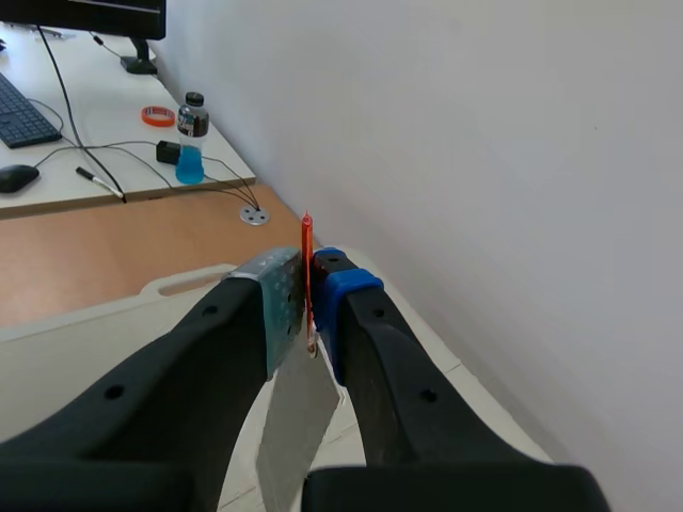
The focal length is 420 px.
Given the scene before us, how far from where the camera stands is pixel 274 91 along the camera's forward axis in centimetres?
103.5

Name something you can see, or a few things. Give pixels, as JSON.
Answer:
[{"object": "metal plate", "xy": [294, 427]}, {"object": "thin orange handle", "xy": [306, 256]}]

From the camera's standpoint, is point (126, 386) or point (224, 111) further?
point (224, 111)

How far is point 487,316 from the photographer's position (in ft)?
2.362

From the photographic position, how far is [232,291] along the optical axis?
9.6 cm

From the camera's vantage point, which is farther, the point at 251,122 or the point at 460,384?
the point at 251,122

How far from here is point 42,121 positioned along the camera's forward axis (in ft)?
3.386

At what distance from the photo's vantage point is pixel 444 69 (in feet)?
2.201

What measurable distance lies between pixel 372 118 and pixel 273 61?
36.5 centimetres

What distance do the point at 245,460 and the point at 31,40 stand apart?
5.256 ft

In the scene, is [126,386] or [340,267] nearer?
[126,386]

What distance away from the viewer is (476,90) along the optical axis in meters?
0.639

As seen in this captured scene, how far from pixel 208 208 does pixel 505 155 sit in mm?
701

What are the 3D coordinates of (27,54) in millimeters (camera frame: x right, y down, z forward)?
(-991, -616, 1275)

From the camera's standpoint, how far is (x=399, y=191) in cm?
80.6

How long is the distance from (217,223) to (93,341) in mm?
561

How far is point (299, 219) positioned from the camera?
1.096 metres

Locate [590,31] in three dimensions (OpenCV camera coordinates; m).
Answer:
(0.299, -0.274, 0.508)
